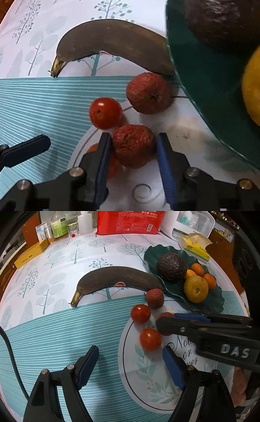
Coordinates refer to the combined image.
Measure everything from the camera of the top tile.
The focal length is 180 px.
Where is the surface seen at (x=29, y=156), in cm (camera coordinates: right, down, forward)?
(-9.8, 5.2, 15.2)

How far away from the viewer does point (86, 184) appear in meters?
0.077

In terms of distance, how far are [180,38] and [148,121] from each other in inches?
2.73

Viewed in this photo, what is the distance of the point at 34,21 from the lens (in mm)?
287

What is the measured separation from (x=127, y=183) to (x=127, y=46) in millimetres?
110

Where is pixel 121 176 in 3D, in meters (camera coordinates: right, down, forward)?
(-0.007, 0.059, 0.140)

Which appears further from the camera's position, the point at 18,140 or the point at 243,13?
the point at 18,140

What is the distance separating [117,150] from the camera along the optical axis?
0.117 m

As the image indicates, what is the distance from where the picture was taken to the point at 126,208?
0.131 m

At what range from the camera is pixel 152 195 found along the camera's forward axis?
0.412 feet

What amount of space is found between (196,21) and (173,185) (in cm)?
9.5

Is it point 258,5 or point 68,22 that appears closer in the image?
point 258,5

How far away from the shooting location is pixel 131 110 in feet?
0.499

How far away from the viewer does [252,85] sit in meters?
0.083

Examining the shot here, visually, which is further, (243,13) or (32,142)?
(32,142)

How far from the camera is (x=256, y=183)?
0.096m

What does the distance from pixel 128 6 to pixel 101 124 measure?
14.2cm
